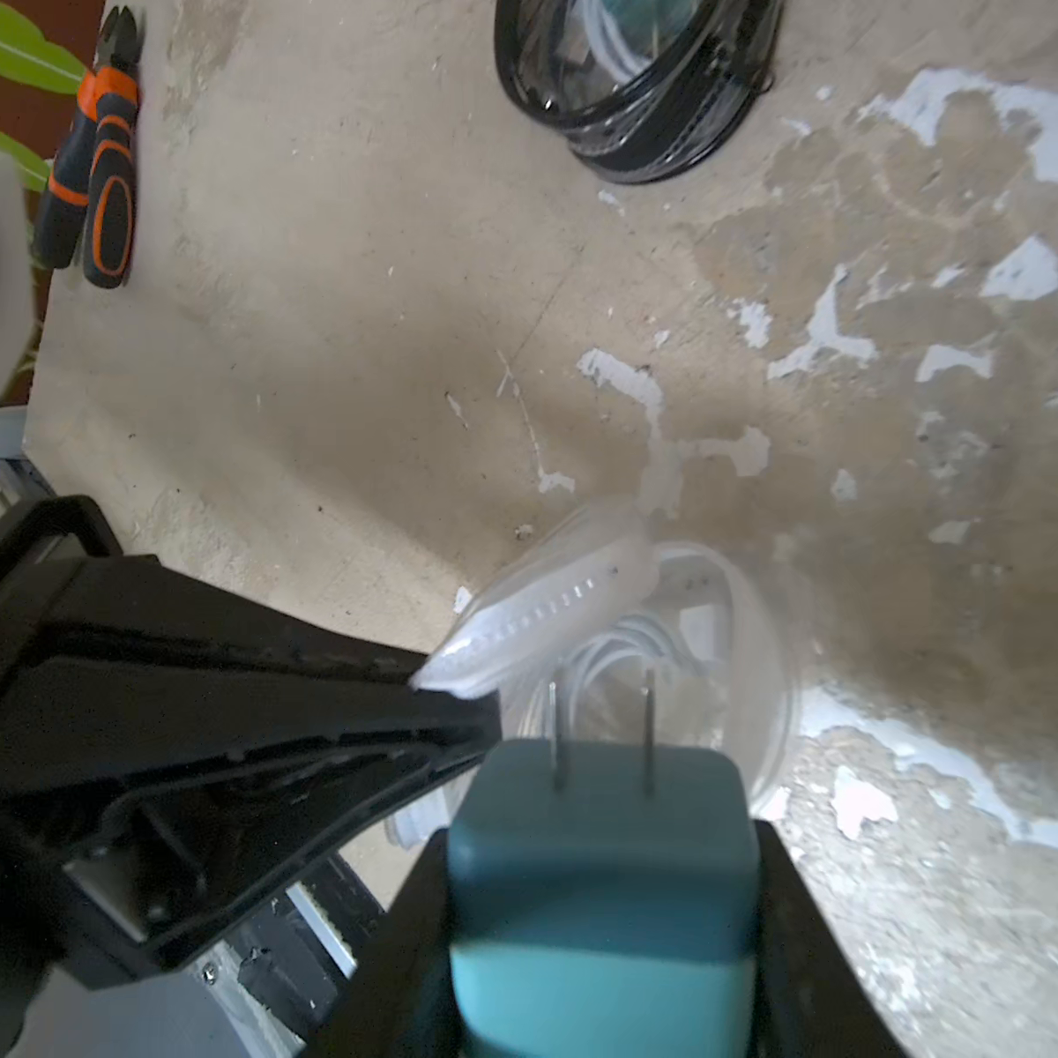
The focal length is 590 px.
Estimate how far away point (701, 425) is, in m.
0.180
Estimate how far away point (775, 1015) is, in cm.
6.9
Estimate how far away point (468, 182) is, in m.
0.229
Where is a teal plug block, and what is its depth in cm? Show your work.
Pixel: (595, 915)
Edges: (449, 896), (759, 896)
Size in pixels = 759 - 449 = 310 px
Real size ~ 4.0 cm
Distance = focal length * real size / size in pixels = 590 * 4.0 / 310 = 7.6 cm
